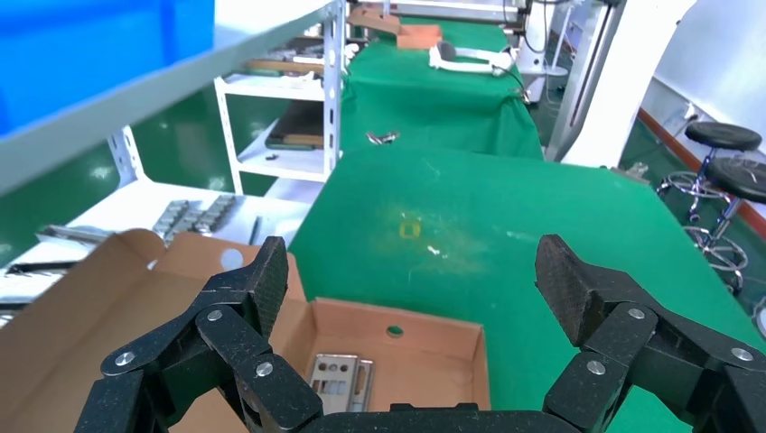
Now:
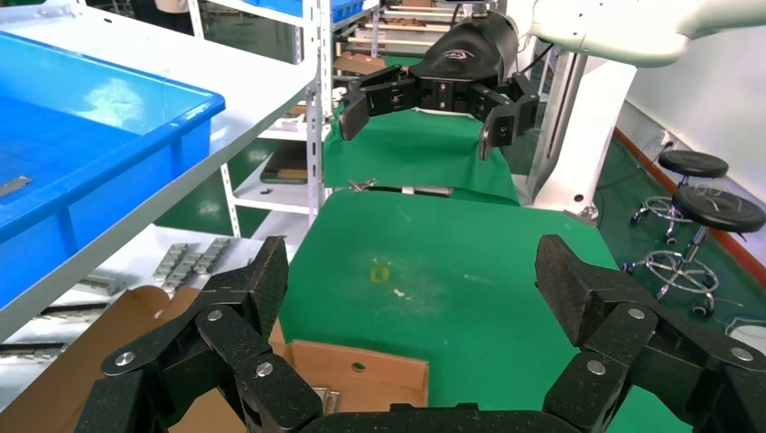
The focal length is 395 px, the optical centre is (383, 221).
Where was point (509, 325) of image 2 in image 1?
hidden
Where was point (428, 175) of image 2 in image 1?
[449, 138]
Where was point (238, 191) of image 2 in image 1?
[242, 156]
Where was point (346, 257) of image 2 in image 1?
[370, 211]
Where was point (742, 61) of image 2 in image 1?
out of view
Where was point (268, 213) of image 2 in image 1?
[275, 179]
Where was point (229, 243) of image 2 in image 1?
[235, 200]
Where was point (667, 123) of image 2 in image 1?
[693, 95]
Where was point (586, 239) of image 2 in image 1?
[637, 200]
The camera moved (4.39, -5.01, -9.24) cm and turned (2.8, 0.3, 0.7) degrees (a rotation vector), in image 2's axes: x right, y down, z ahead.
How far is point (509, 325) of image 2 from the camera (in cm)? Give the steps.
Same point in image 1: hidden, so can't triangulate
Depth ≈ 59.7 cm
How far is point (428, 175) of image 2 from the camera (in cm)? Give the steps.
Same point in image 1: (449, 138)
Lens distortion: small
With the camera's turn undone = (449, 138) rotated by (-2.8, -0.3, -0.7) degrees = (445, 157)
Shift in y = 157 - 175 = -18 px
Pixels from centre = 157 - 221 = -64 px
Depth = (focal length · move down - pixels from centre · move ahead) / shift = (395 · (-5.01) - (-64) · (-9.24)) / (-18) = (-1978.95 - 591.36) / (-18) = -2570.31 / (-18) = 142.8 cm
